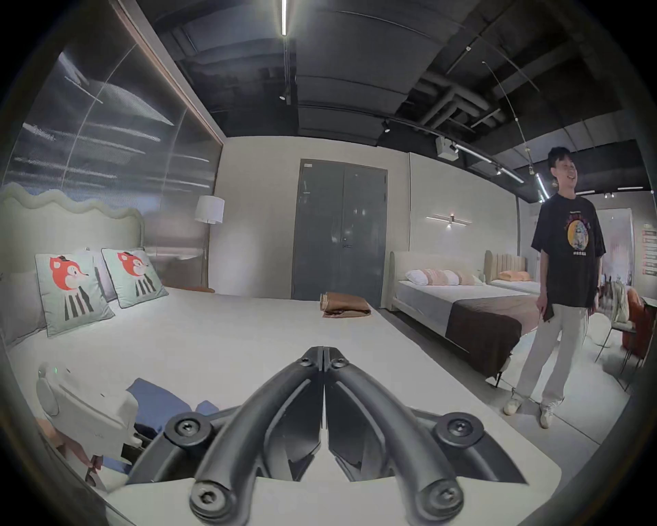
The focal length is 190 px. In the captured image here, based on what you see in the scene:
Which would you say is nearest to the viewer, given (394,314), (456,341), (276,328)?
(276,328)

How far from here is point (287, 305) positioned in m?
1.191

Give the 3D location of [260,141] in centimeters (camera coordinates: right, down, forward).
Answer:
(-113.1, -203.1, 270.7)

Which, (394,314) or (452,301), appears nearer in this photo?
(452,301)

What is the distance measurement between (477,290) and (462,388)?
2.299 m

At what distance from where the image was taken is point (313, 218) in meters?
2.901

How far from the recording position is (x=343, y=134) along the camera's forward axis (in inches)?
106.70

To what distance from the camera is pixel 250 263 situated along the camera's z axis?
9.230 ft

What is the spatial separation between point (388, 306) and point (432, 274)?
0.884 meters

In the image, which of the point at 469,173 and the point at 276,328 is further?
the point at 469,173

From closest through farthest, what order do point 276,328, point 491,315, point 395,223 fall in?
point 276,328 < point 491,315 < point 395,223

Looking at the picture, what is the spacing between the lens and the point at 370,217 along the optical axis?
3.000 metres

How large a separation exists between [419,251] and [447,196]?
1.286 meters

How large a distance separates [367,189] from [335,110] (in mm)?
1342

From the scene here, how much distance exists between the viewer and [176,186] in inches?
66.54

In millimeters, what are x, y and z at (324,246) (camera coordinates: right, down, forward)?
(-60, -264, 2953)

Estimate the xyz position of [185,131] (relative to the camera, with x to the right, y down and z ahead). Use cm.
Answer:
(-173.5, -161.0, 157.6)

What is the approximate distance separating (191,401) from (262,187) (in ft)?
9.779

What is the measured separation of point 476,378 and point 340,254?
2405 mm

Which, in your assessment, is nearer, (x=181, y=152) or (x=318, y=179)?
(x=181, y=152)

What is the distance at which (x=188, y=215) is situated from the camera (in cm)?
205.2

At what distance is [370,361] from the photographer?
0.589 meters

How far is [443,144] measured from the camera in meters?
2.884
